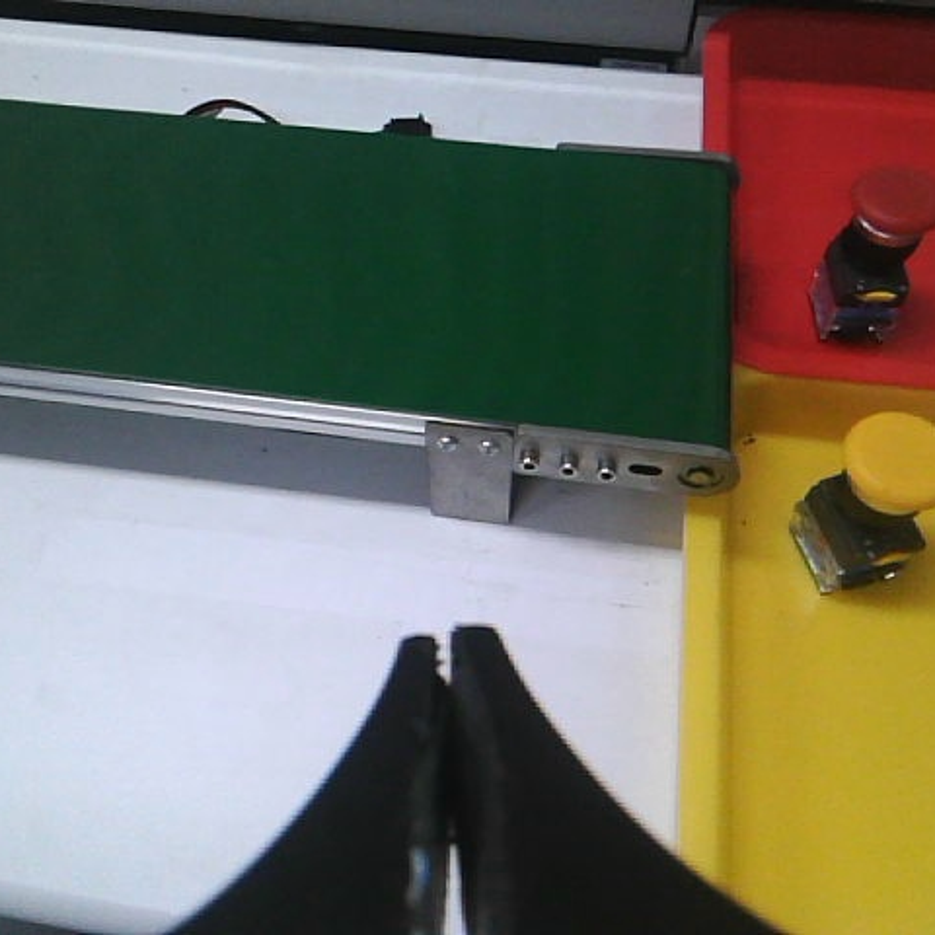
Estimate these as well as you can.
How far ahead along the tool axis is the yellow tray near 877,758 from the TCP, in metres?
0.186 metres.
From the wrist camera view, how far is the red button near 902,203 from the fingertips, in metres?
0.349 metres.
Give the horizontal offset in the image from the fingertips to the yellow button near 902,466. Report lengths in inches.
5.9 inches to the right.
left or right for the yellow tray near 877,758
Right.
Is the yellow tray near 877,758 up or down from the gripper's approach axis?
Down.
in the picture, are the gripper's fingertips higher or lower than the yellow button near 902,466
Lower.
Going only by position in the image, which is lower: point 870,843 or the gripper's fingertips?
Point 870,843.
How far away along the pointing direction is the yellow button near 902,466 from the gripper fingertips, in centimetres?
20.1 centimetres.
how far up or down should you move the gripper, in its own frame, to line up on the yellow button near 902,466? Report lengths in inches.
1.9 inches down.
